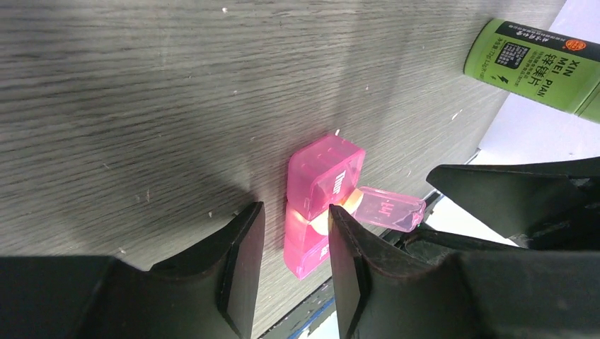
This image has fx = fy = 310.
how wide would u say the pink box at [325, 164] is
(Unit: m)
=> 0.043 meters
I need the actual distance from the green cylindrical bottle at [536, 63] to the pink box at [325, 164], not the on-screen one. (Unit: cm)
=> 20.1 centimeters
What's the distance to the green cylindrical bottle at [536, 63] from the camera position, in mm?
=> 225 millimeters
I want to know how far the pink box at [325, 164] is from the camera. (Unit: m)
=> 0.139 meters
